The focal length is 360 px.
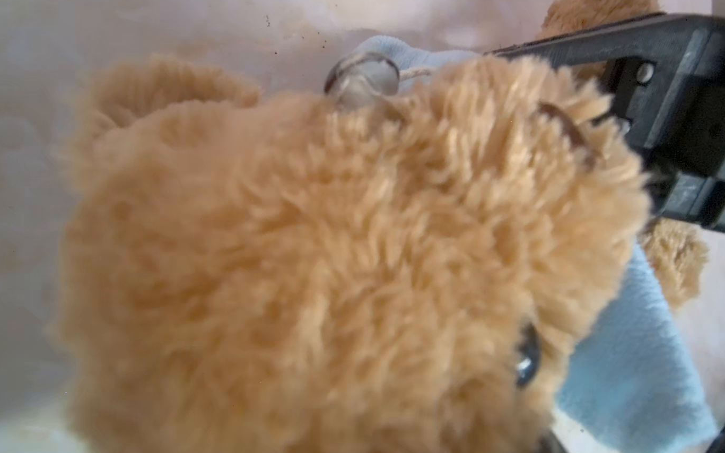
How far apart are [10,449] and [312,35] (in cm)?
18.2

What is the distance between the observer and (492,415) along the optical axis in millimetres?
67

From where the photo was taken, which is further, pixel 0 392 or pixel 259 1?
pixel 259 1

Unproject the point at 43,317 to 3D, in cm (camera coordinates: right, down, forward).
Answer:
(-10.6, 2.7, 13.0)

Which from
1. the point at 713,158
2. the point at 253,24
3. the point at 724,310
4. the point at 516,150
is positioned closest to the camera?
the point at 516,150

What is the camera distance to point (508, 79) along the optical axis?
70mm

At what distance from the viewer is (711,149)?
0.379ft

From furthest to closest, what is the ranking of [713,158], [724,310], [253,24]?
[724,310] > [253,24] > [713,158]

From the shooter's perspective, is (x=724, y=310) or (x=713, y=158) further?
(x=724, y=310)

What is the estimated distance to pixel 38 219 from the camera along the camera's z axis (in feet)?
0.424

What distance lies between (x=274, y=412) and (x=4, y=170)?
0.130 metres

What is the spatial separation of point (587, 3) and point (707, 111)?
0.259 feet

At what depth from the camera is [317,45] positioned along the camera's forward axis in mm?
173

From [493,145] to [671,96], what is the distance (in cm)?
11.0

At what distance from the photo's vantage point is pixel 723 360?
38.5 cm

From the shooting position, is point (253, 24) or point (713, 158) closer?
point (713, 158)

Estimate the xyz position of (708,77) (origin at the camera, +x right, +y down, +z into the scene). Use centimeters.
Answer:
(12.7, -5.1, 11.7)

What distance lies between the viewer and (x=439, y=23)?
208mm

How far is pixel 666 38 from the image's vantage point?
0.114 metres

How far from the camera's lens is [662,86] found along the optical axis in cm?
12.1

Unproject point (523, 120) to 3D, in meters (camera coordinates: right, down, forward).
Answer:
(0.032, -0.020, 0.068)

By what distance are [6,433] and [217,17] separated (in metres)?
0.155

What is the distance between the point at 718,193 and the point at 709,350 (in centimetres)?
37.2
